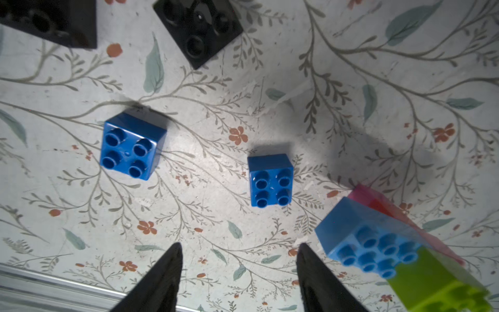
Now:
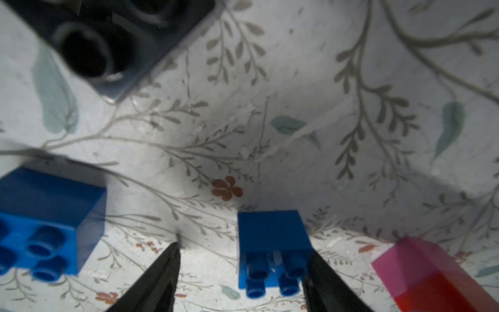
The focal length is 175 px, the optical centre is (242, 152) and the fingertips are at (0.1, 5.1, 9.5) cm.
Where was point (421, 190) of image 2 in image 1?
[361, 145]
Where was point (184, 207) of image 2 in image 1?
[210, 148]
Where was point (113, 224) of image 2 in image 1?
[165, 158]
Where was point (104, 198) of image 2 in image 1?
[164, 137]
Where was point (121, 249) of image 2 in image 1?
[165, 180]
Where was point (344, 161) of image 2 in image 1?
[309, 120]
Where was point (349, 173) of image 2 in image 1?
[313, 129]
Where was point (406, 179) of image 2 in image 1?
[350, 136]
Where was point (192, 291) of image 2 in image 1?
[207, 226]
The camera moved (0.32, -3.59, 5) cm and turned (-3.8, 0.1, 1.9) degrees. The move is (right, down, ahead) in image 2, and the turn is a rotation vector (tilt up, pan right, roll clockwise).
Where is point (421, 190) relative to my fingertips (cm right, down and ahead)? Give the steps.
Match in image 1: (361, 145)
Lens distortion: small
Corrected for the turn = (361, 145) rotated by (3.8, -0.1, -1.9) degrees = (361, 129)
Shift in y = 129 - 190 = -61 px
Pixels from centre = 129 - 152 = -23 px
Depth = (focal length * move down - pixels from centre * move ahead) / shift = (175 * (-3.59) - (-23) * 5) / (-61) = (-628.25 - (-115)) / (-61) = -513.25 / (-61) = 8.4 cm
Right of the camera = (x - centre x) * depth / focal length = (421 - 242) * 8.4 / 175 = 8.6 cm
Down from the camera = (y - centre y) * depth / focal length = (190 - 152) * 8.4 / 175 = 1.8 cm
Offset = (right, down, depth) - fingertips = (8.6, 1.8, 8.4) - (0.1, 5.1, 9.5) = (8.5, -3.3, -1.1) cm
Between the fingers? no
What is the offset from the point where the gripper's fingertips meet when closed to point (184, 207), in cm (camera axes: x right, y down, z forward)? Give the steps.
Match in image 1: (210, 148)
Lens distortion: small
Corrected for the turn = (210, 148) rotated by (3.8, -0.1, -1.9) degrees = (209, 137)
Shift in y = 137 - 207 = -70 px
Pixels from centre = 137 - 152 = -15 px
Depth = (focal length * move down - pixels from centre * move ahead) / shift = (175 * (-3.59) - (-15) * 5) / (-70) = (-628.25 - (-75)) / (-70) = -553.25 / (-70) = 7.9 cm
Right of the camera ~ -2.6 cm
Down from the camera ~ 2.3 cm
Offset = (right, down, depth) - fingertips = (-2.6, 2.3, 7.9) - (0.1, 5.1, 9.5) = (-2.7, -2.8, -1.6) cm
Between the fingers? no
